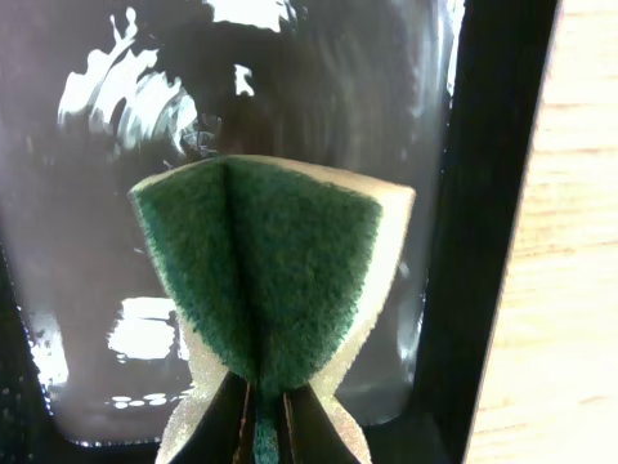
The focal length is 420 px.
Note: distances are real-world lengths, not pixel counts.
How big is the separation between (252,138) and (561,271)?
0.502 feet

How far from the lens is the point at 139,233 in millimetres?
158

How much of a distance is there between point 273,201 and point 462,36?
0.348 feet

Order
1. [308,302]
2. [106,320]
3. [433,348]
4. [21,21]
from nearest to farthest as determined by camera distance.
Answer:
[308,302], [21,21], [106,320], [433,348]

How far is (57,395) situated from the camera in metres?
0.179

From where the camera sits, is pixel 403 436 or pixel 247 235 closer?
pixel 247 235

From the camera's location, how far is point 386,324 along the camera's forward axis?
19.5cm

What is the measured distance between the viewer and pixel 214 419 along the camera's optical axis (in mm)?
65

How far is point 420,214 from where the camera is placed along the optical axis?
0.577ft

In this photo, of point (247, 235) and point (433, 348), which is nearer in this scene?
point (247, 235)

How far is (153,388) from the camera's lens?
188 millimetres

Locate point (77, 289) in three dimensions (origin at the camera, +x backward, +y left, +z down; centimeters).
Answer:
(-16.2, 9.5, 2.4)

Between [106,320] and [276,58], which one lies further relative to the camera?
[106,320]

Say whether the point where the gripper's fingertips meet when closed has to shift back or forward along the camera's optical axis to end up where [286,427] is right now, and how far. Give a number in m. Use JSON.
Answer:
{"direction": "back", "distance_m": 0.031}

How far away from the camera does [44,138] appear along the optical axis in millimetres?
139

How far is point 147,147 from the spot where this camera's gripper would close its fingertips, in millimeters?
97

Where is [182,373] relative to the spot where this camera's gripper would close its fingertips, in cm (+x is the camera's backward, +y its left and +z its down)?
(-9.3, 4.8, 3.1)

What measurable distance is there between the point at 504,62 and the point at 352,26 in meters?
0.049

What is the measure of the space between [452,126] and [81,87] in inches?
5.26

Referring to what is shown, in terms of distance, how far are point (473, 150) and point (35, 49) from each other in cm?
15.2

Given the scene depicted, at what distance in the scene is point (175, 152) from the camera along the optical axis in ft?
0.490

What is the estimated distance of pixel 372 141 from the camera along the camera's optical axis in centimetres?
16.1

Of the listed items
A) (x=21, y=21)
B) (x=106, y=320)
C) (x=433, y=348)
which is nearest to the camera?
(x=21, y=21)

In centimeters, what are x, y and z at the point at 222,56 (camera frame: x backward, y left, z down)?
(-14.0, 3.0, -6.0)

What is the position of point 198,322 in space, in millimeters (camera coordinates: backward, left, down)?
(-84, 23, 19)

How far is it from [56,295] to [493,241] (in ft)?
0.550

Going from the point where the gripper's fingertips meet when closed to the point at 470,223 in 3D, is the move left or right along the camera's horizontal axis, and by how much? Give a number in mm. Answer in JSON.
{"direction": "right", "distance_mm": 68}
